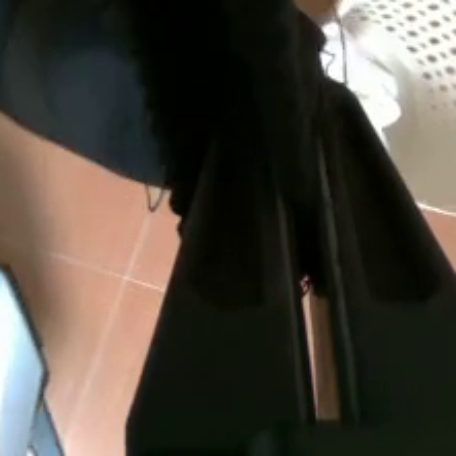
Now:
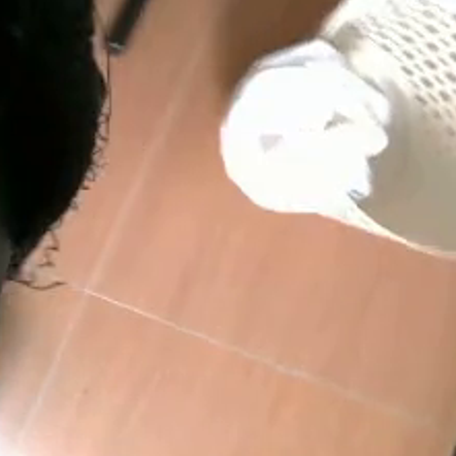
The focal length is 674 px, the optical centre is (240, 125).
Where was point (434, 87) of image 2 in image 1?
[438, 62]
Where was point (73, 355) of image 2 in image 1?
[117, 340]
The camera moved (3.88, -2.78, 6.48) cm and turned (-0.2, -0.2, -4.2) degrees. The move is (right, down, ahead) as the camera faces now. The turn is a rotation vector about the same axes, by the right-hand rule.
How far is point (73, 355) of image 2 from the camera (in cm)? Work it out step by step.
Same point in image 1: (117, 340)
Lens distortion: small
With the camera's turn undone = (117, 340) rotated by (0.2, 0.2, 4.2) degrees = (104, 328)
Shift in x = 104 - 73 = 31 px
Pixels from centre = 104 - 240 = -136 px
Depth = (focal length · move right - pixels from centre · move ahead) / shift = (674 · 3.88 - (-136) · 6.48) / 31 = (2615.12 - (-881.28)) / 31 = 3496.4 / 31 = 112.8 cm
